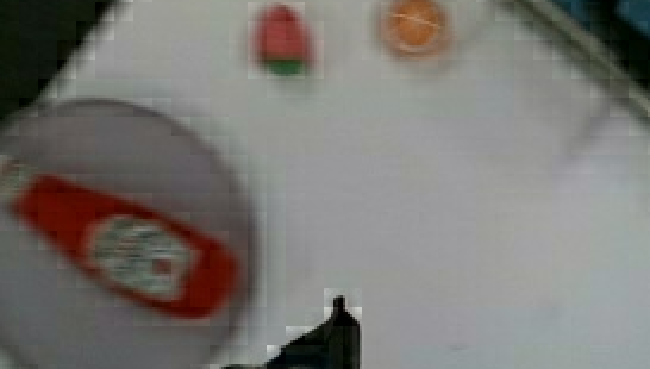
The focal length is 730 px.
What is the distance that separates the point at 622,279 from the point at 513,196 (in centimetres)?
11.6

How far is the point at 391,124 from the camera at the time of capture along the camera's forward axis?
1.965 ft

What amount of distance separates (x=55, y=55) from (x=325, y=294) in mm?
1003

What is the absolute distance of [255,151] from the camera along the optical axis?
609 millimetres

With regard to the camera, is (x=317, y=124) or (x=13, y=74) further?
(x=13, y=74)

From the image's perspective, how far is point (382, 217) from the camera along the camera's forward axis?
1.972ft

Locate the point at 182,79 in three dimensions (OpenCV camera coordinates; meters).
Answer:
(-0.115, -0.085, 0.610)

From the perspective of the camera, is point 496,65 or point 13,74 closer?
point 496,65

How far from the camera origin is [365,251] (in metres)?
0.604

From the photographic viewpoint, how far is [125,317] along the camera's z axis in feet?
1.893

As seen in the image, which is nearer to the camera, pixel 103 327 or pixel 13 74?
pixel 103 327

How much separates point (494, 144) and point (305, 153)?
15.5 cm

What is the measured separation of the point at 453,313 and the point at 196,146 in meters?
0.250

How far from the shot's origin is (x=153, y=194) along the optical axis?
1.949 ft

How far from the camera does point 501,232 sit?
0.596 metres

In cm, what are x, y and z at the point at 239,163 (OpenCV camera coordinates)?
(-7.0, -1.7, 60.8)

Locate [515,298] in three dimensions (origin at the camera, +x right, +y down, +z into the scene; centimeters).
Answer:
(15.7, 9.5, 59.5)

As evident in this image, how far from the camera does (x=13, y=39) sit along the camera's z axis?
141.6cm

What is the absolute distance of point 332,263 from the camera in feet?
1.992

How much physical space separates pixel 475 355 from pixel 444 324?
3.6 cm

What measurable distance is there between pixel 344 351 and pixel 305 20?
49.5cm
